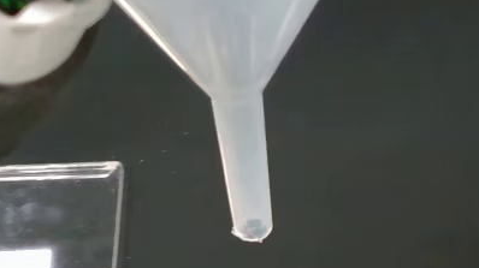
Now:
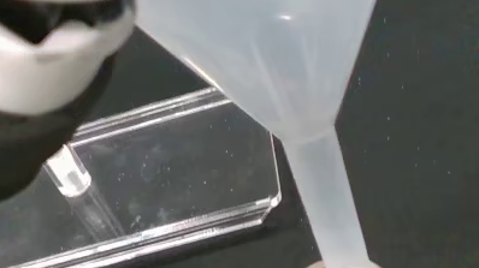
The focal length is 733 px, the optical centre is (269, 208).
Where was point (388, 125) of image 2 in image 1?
[208, 233]
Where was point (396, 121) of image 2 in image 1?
[215, 232]
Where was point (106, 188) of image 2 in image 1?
out of view
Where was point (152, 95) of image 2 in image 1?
[30, 153]
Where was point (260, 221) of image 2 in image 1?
out of view
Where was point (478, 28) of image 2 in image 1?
[293, 170]
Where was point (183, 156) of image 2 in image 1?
[44, 220]
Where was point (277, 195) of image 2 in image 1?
out of view
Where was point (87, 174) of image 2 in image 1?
out of view
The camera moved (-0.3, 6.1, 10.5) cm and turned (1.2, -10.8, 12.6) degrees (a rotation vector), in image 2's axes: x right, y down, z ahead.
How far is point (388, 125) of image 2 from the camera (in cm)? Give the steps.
In image 1: (208, 233)
Lens distortion: small
With the camera's turn undone = (208, 233) rotated by (-1.2, 10.8, -12.6) degrees = (354, 246)
Parallax in y = 246 - 125 = 121 px
Pixels from centre = 246 - 208 = 38 px
Depth = (focal length · move down - pixels from centre · move ahead) / parallax = (733 · 6.1 - 38 · 10.5) / 121 = (4471.3 - 399) / 121 = 4072.3 / 121 = 33.7 cm
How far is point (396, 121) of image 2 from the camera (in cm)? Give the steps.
In image 1: (215, 232)
Lens distortion: small
With the camera's turn undone = (215, 232) rotated by (-1.2, 10.8, -12.6) degrees = (361, 243)
Parallax in y = 243 - 121 = 122 px
Pixels from centre = 243 - 208 = 35 px
Depth = (focal length · move down - pixels from centre · move ahead) / parallax = (733 · 6.1 - 35 · 10.5) / 122 = (4471.3 - 367.5) / 122 = 4103.8 / 122 = 33.6 cm
